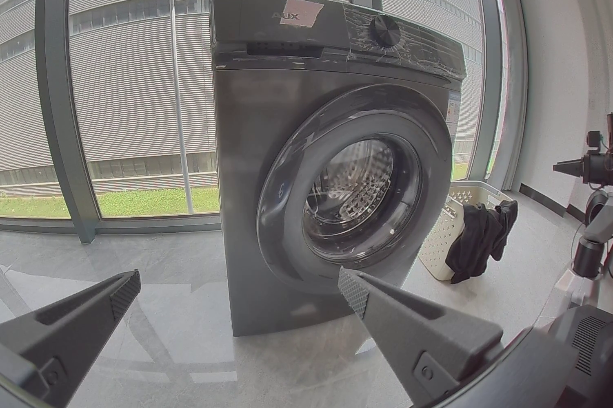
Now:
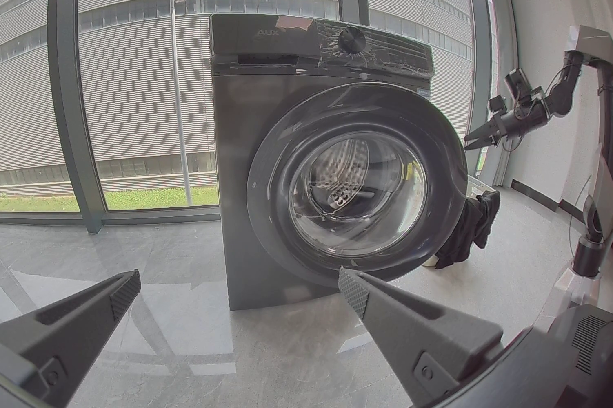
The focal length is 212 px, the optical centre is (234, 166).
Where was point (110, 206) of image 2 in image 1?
[105, 213]
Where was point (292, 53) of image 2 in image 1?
[314, 43]
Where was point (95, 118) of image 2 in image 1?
[92, 118]
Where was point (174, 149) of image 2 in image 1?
[174, 149]
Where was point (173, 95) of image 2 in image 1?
[171, 95]
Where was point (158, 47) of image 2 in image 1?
[157, 47]
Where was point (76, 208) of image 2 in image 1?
[68, 214]
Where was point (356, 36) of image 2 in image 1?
[390, 27]
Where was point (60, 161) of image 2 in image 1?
[52, 166]
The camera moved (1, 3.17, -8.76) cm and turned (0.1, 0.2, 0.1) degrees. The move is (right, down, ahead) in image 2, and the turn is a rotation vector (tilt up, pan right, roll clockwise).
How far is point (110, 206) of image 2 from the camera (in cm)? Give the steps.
Match in image 1: (105, 213)
Lens distortion: too large to triangulate
Estimated depth ≈ 118.0 cm
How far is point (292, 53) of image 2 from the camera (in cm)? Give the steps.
Match in image 1: (314, 43)
Lens distortion: too large to triangulate
Estimated depth ≈ 36.8 cm
